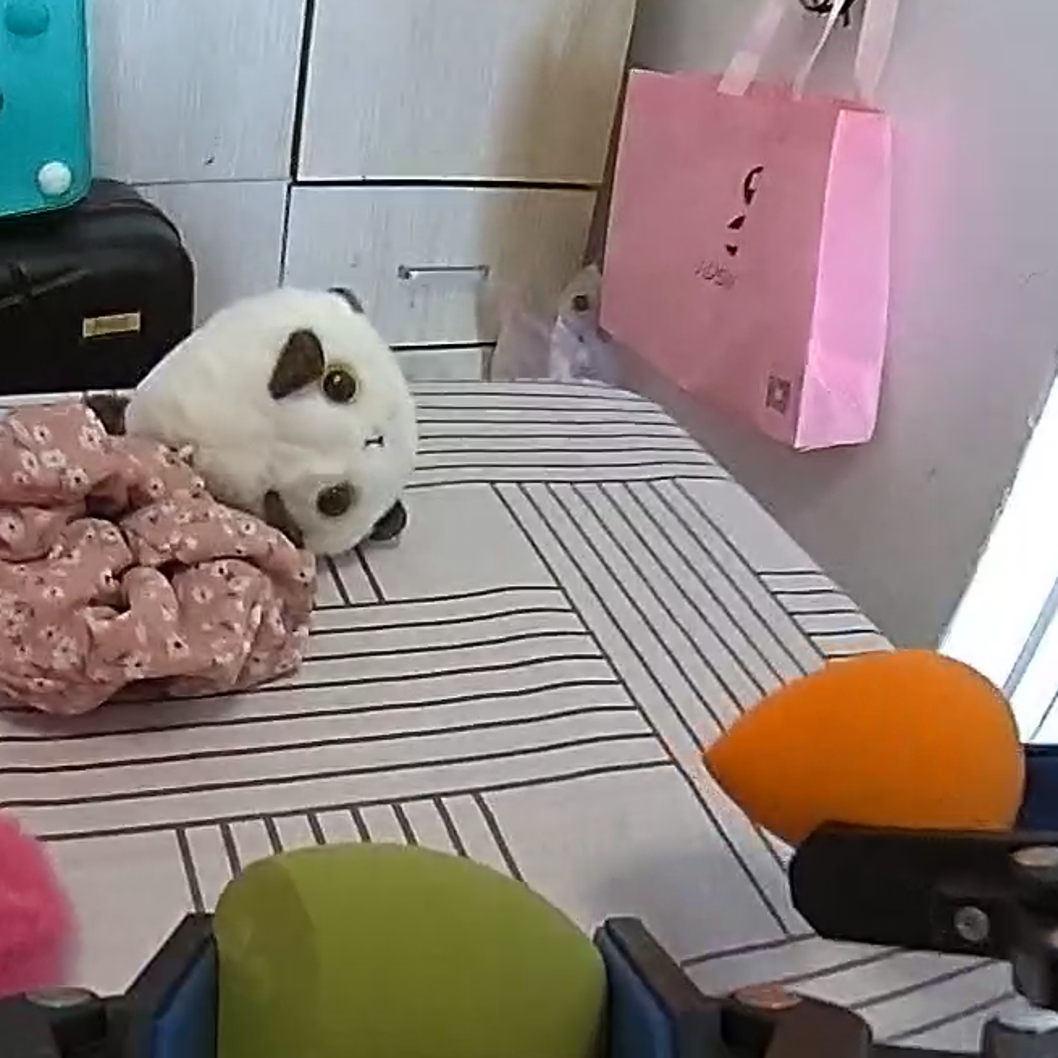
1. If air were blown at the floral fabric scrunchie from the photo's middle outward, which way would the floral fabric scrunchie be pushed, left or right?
left
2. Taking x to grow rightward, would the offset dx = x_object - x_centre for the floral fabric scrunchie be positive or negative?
negative
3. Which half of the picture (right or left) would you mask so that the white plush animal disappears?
left
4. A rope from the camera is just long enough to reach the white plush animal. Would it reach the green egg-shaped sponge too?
yes
